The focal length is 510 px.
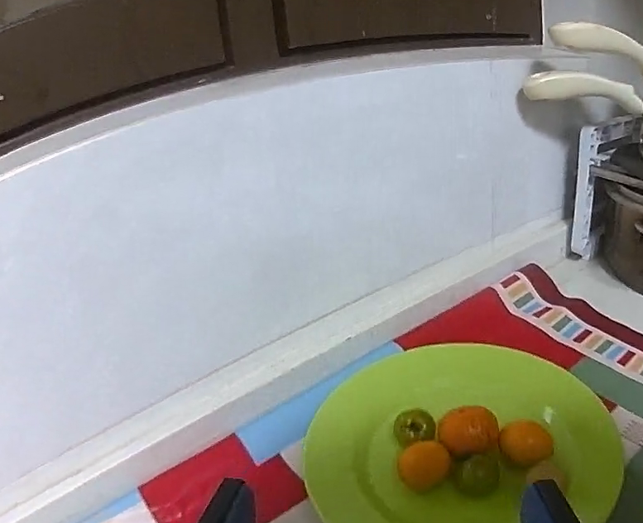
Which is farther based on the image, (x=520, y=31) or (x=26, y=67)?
(x=520, y=31)

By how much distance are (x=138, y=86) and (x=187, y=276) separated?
14.4cm

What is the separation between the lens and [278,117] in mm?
334

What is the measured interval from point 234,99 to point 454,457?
270 mm

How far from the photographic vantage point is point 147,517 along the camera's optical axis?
0.306 metres

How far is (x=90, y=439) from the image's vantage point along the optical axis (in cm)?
31.4

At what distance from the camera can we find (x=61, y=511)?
29.3 cm

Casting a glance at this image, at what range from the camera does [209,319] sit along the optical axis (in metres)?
0.349

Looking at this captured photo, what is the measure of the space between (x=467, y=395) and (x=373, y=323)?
9.8 cm

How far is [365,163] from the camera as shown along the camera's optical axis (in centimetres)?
38.5

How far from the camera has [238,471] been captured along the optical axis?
0.336 m

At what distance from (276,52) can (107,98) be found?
0.136 meters

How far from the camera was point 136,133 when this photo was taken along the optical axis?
28.4cm

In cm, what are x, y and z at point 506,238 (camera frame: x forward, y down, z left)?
(51.2, -2.8, -19.3)

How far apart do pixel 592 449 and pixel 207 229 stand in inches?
11.70

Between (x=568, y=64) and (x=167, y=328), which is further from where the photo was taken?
(x=568, y=64)

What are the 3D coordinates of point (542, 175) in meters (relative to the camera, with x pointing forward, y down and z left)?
(0.520, -0.102, -0.239)

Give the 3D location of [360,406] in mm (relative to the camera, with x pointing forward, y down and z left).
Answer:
(369, 108, -28)

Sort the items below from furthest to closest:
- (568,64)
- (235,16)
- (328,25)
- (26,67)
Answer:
(568,64), (328,25), (235,16), (26,67)

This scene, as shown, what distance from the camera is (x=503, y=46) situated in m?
0.511

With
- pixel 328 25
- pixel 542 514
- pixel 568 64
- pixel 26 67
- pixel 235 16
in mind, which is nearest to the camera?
pixel 542 514

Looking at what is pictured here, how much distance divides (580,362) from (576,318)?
6.7cm

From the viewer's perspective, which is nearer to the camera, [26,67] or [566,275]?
[26,67]
